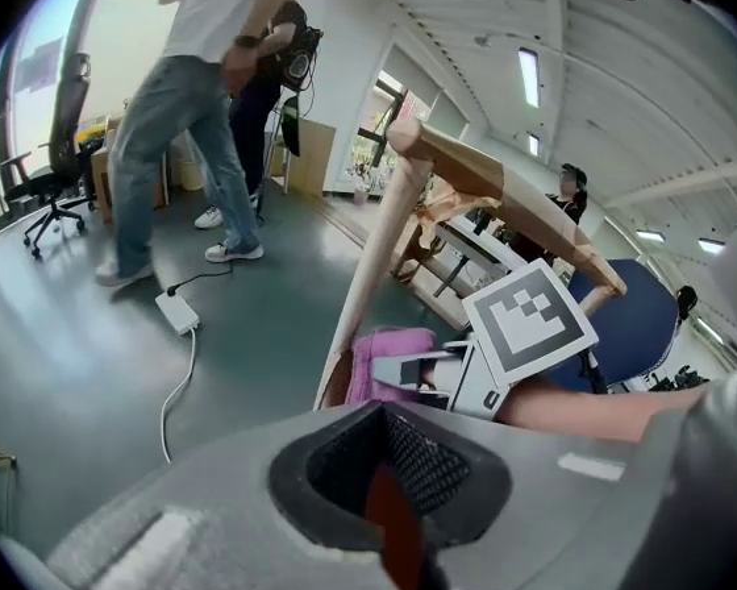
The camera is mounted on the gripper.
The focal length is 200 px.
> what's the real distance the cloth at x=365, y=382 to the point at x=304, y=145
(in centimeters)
Around 271.2 centimeters.
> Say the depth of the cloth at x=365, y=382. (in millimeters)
Around 198 millimeters.
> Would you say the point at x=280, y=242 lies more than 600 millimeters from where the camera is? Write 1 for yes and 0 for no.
1
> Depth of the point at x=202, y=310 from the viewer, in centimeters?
Around 63.0 centimeters.
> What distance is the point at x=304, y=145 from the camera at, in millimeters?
Around 2016 millimeters.
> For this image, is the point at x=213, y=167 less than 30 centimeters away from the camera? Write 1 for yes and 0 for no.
0
